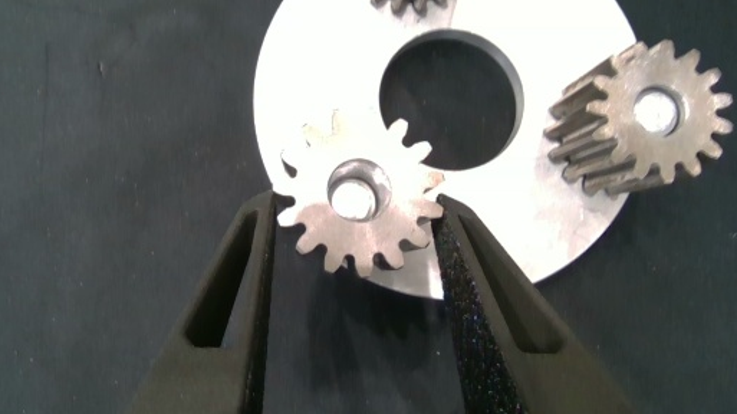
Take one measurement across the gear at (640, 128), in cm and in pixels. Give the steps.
True span ≈ 4.1 cm
Edge pixels: (625, 50), (652, 185)
Span in the image = √((652 − 625)² + (185 − 50)²) = 138 px
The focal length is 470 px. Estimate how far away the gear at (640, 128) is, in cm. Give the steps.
Distance from the camera = focal length × true span / span in the image = 470 × 4.1 / 138 = 14.0 cm
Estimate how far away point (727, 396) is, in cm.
16.5
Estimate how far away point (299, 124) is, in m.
0.162
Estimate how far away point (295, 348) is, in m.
0.165
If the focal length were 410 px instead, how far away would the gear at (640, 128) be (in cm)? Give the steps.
Distance from the camera = focal length × true span / span in the image = 410 × 4.1 / 138 = 12.2 cm
